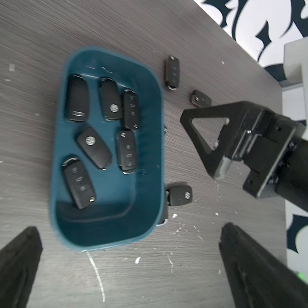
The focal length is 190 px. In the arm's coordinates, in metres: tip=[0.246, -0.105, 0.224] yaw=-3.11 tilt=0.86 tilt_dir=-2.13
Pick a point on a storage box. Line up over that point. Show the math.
Storage box: at (104, 233)
Where the gripper would land: (45, 196)
Gap right in the picture: about 0.071 m
Gap up in the picture: about -0.045 m
Picture right, in the arm's axes = (cos(yaw), sin(yaw)) = (cos(-3.11), sin(-3.11)) = (-1.000, -0.032)
Picture up, in the arm's axes = (-sin(yaw), cos(yaw)) = (0.032, -1.000)
Move = gap right * picture right + gap up * picture up = 0.071 * (-1.000, -0.032) + (-0.045) * (0.032, -1.000) = (-0.072, 0.043) m
Target = tip + move = (0.246, -0.105) + (-0.072, 0.043) = (0.174, -0.062) m
Length of the move = sqrt((-0.072)^2 + 0.043^2) = 0.084 m
Lined up to begin with (within 0.02 m)? 0.084 >= 0.02, so no
